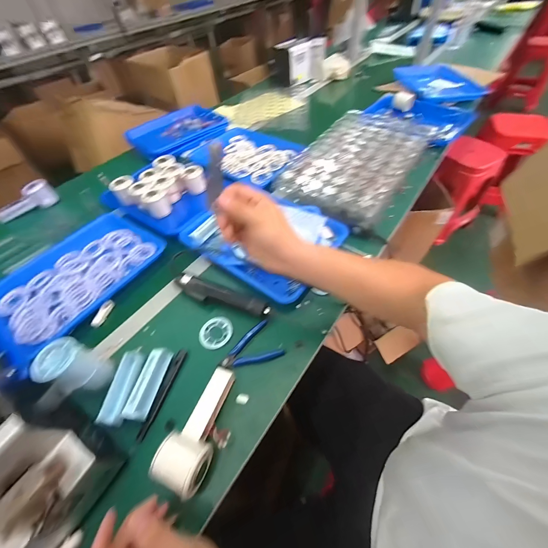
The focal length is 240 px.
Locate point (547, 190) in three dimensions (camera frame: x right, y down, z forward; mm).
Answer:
(786, -241, 702)

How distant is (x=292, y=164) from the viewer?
730mm

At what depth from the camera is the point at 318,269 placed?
0.34 meters

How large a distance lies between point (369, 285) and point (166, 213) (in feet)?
1.80

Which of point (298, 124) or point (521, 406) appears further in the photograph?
point (298, 124)

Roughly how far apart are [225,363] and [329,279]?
228 mm

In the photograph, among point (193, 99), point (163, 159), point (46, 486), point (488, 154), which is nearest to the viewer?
point (46, 486)

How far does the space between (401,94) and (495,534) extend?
1161mm

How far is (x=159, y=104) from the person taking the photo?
163.9cm

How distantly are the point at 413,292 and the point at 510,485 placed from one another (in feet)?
0.72

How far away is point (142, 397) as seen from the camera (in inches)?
15.03

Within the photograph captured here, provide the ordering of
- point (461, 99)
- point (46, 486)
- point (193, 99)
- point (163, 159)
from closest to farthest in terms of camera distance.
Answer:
point (46, 486) → point (163, 159) → point (461, 99) → point (193, 99)

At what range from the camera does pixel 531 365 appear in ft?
0.61

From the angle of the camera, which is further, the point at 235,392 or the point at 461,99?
the point at 461,99

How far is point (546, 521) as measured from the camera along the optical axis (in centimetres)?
14.6

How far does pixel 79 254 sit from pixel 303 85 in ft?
4.07

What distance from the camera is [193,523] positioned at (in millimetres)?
307

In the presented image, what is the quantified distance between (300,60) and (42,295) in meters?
1.35

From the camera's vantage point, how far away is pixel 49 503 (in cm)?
26.9

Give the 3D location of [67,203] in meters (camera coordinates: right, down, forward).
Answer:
(-0.642, -0.220, 0.757)

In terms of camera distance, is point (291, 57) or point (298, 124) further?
point (291, 57)

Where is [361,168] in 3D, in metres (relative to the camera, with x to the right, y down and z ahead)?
(0.252, -0.304, 0.700)

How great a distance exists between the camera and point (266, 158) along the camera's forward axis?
78.7 cm
